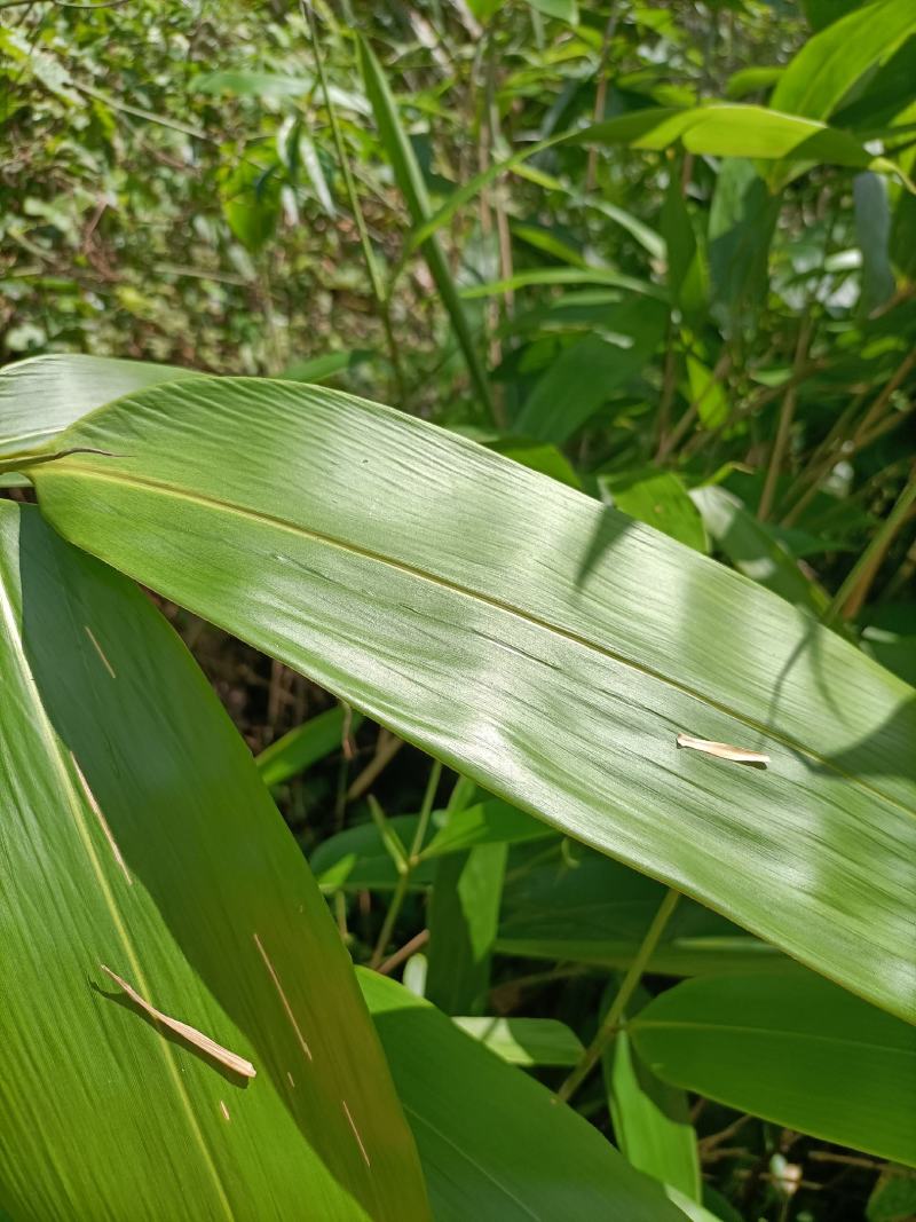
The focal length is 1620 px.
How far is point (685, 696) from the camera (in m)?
0.276
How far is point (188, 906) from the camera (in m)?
0.270
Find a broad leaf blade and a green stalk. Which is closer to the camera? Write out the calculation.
Broad leaf blade: at (650, 1119), depth ≈ 37.5 cm
Green stalk: at (621, 998), depth ≈ 33.5 cm
Compare the depths: 33.5 < 37.5
Closer: green stalk
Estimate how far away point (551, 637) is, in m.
0.276
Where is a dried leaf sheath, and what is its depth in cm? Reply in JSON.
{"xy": [187, 1032], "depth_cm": 26.5}
